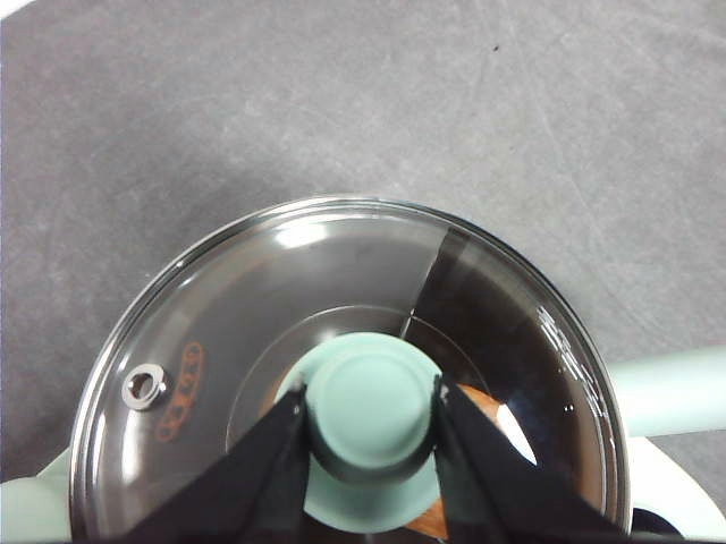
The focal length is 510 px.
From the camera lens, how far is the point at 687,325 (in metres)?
0.322

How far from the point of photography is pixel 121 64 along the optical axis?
37.8 centimetres

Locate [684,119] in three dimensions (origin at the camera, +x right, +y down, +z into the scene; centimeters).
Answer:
(23.0, -11.2, 38.0)

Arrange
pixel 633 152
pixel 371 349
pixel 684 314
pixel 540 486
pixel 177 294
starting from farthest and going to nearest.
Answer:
pixel 633 152
pixel 684 314
pixel 177 294
pixel 371 349
pixel 540 486

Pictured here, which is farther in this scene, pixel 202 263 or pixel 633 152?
pixel 633 152

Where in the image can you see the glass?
[482,406]

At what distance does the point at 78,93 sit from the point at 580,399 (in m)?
0.380

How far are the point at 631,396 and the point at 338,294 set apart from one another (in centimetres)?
11.2

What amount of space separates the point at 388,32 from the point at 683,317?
0.291 metres

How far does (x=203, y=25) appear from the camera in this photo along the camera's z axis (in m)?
0.394

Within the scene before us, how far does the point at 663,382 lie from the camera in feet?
0.618

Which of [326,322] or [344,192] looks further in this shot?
[344,192]

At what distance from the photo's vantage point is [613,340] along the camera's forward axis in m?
0.316

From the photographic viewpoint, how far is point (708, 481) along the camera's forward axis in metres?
0.288

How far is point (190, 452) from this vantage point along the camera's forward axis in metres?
0.164

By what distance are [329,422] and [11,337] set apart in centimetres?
27.8

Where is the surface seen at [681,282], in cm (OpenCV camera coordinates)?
(19.9, 0.7, 33.2)

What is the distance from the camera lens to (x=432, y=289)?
0.595 feet
